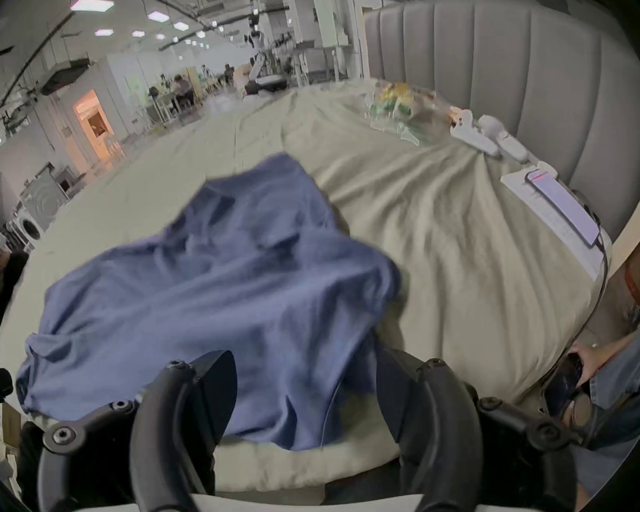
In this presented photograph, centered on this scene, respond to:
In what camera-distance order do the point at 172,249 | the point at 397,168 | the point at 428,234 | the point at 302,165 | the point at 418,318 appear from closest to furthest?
the point at 418,318 → the point at 428,234 → the point at 172,249 → the point at 397,168 → the point at 302,165

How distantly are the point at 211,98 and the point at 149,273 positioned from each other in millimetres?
7009

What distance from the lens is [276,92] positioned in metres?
3.087

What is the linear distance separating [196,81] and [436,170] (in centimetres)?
703.4

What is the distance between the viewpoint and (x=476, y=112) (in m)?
0.409

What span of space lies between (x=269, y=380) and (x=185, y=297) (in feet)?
0.432

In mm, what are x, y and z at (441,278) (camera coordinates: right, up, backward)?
(109, -20, -182)

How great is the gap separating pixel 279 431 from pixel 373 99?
60.8 centimetres

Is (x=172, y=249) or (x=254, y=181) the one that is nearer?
(x=172, y=249)

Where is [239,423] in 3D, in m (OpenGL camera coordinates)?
(-0.064, -0.140, -0.143)

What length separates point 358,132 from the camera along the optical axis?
1.282ft

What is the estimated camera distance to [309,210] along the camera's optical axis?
24.7 cm

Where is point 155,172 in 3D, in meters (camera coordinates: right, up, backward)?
(-0.437, 0.225, -0.461)

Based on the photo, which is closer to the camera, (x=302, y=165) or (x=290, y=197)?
(x=290, y=197)

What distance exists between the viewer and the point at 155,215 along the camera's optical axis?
12.58 inches

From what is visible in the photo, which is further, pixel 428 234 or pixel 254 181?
pixel 254 181

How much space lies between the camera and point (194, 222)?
0.264m

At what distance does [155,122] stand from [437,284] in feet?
24.756

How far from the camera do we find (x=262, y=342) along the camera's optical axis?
17.5 cm

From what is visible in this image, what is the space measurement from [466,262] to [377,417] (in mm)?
159

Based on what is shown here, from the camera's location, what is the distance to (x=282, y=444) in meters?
0.133

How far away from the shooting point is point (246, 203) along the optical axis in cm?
27.4

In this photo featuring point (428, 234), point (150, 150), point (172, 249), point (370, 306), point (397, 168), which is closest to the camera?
point (370, 306)
